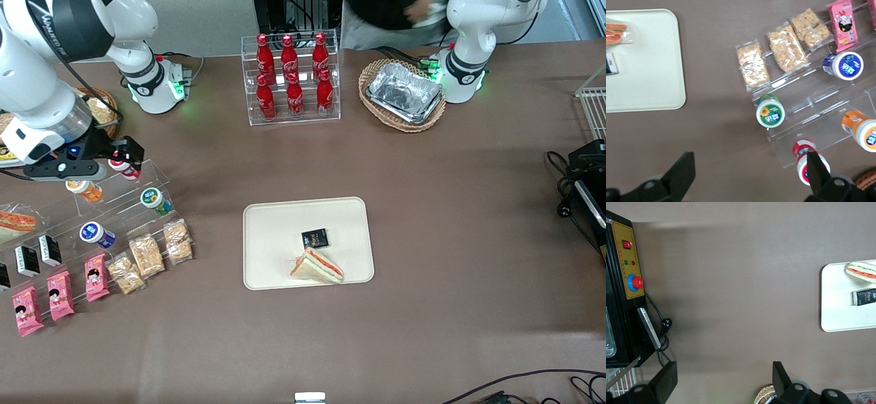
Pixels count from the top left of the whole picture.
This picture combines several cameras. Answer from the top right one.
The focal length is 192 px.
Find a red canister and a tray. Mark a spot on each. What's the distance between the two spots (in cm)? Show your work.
Red canister: pixel (803, 160), depth: about 33.2 cm
Tray: pixel (653, 58), depth: about 51.3 cm
Offset in the image plane: about 42.4 cm
Depth offset = 51.3 - 33.2 = 18.1 cm
Straight-line distance = sqrt(offset in the image plane^2 + depth offset^2) = sqrt(42.4^2 + 18.1^2) = 46.1 cm
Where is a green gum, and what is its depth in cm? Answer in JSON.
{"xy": [770, 111], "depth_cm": 37.1}
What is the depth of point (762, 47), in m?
0.519
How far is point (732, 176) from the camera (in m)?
0.575
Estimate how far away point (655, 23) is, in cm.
50.0
